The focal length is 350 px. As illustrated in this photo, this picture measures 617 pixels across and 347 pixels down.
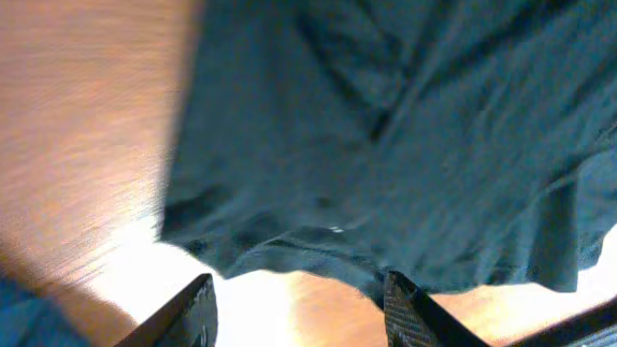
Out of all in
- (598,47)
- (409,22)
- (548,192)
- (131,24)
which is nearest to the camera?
(131,24)

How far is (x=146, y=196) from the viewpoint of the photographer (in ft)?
0.711

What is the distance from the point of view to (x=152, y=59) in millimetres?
178

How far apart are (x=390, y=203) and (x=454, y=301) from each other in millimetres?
144

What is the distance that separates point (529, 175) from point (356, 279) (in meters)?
0.156

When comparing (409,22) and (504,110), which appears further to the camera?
(504,110)

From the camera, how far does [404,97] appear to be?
0.702 feet

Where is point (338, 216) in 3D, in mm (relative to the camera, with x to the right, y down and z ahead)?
(21, 31, 252)

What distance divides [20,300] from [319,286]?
20.7 cm

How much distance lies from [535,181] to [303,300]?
8.10 inches

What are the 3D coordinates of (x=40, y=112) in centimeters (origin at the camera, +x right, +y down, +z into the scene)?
(-14.3, -3.3, 18.1)

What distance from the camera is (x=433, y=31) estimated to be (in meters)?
0.197

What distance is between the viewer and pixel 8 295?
0.221 metres

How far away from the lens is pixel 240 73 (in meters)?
0.190

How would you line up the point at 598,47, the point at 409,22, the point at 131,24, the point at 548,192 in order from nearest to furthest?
the point at 131,24 < the point at 409,22 < the point at 598,47 < the point at 548,192

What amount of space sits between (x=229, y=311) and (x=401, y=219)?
15.4cm

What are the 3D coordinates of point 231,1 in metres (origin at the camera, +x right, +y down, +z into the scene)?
(-0.038, -0.086, 0.172)

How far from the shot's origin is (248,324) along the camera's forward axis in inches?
11.54

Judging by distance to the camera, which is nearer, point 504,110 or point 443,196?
point 504,110

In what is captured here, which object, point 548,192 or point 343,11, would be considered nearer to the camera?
point 343,11

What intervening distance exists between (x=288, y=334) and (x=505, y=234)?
20.5cm

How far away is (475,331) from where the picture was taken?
36.2 centimetres

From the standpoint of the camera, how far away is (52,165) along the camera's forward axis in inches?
7.74
